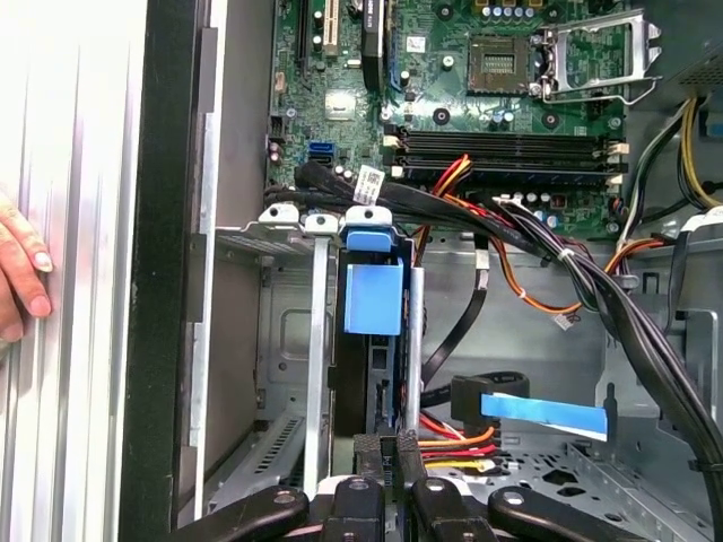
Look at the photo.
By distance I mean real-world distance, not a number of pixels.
**Question:** For the log: distance between pixel (501, 77) and pixel (216, 372)? Tell me briefly.
**Answer:** About 26.4 cm apart.

**Question:** Quick one: depth of pixel (75, 189)? Tell me briefly.
**Answer:** Around 33.8 cm.

**Question:** Which of the two, pixel (639, 173) or pixel (240, 51), is further from the camera? Answer in a sentence.
**Answer:** Pixel (639, 173) is further.

**Question:** If you stretched a string from pixel (75, 189) straight to pixel (639, 173), how long would it be? Tell me briefly.
**Answer:** 40.7 cm

